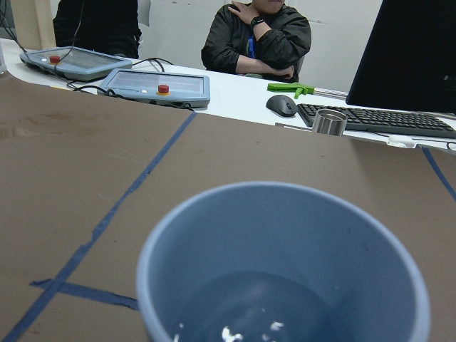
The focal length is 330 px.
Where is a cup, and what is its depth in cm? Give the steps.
Pixel: (330, 121)
Edge pixels: (315, 119), (346, 125)
Apparent span = sqrt((346 - 315)^2 + (125 - 119)^2) = 32 px
Real span: about 5.6 cm
Distance from the camera = focal length * real span / apparent span = 330 * 5.6 / 32 = 57.7 cm
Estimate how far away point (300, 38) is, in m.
1.381
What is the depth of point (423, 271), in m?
0.312
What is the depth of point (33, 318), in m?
0.228
